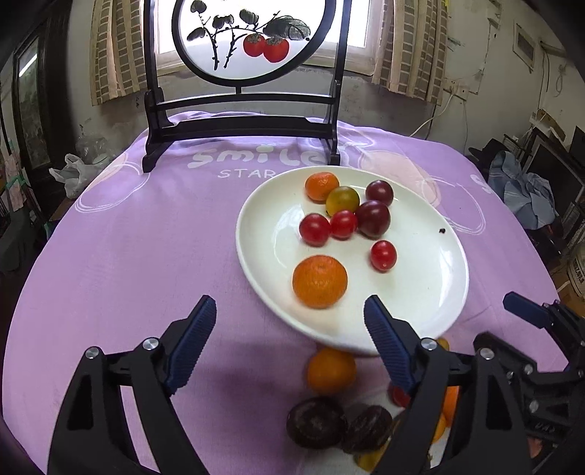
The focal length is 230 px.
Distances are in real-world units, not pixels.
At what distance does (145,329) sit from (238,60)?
1.317 ft

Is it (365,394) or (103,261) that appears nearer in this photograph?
(365,394)

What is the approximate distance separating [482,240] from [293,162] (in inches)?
13.43

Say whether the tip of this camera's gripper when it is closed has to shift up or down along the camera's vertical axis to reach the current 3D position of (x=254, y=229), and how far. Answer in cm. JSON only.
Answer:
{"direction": "up", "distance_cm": 4.6}

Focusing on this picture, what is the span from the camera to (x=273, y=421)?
12.5 centimetres

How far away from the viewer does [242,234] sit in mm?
204

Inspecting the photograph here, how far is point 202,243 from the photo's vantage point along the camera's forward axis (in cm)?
23.1

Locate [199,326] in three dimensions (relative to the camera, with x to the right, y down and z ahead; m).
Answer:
(-0.041, 0.039, 0.091)

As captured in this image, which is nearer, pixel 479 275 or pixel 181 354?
pixel 181 354

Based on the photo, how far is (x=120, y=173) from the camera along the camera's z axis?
318 mm

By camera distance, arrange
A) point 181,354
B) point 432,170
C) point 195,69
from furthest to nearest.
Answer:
1. point 432,170
2. point 195,69
3. point 181,354

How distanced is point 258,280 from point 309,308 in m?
0.05

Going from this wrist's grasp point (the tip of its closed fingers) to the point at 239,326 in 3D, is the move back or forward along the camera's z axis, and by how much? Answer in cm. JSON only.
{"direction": "forward", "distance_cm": 4.6}

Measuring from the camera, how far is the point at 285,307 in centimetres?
16.8

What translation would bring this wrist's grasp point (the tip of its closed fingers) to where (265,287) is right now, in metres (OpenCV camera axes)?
(-0.018, 0.003, 0.045)

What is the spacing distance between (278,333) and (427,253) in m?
0.20

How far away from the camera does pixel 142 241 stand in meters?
0.23

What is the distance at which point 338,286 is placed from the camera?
0.559ft

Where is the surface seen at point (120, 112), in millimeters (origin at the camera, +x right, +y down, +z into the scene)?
(-877, -668, 775)

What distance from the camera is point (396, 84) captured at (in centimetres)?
60.6

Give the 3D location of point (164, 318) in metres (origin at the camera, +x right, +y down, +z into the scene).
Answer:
(-0.112, 0.070, 0.172)

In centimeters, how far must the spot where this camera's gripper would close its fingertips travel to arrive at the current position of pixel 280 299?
4.9

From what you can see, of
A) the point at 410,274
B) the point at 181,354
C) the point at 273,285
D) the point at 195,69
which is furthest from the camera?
the point at 195,69

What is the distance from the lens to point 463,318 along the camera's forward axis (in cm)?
18.4

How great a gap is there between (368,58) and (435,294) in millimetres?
1014

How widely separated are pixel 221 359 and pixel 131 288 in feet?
0.39

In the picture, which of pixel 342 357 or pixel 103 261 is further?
pixel 103 261
